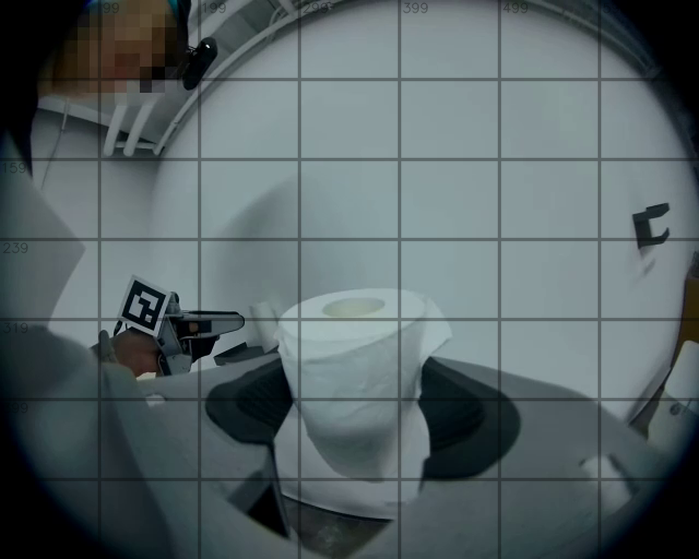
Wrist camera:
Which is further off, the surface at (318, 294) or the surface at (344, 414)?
The surface at (318, 294) lies farther out.
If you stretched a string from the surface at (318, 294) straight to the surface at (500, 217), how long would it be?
About 13.8 in.
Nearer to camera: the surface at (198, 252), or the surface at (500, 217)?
The surface at (500, 217), I think.
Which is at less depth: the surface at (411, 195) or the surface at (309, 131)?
That's the surface at (411, 195).
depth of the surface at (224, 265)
Roughly 15.0 in from the viewpoint.
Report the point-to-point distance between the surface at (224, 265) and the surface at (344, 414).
Roughly 18.6 in.
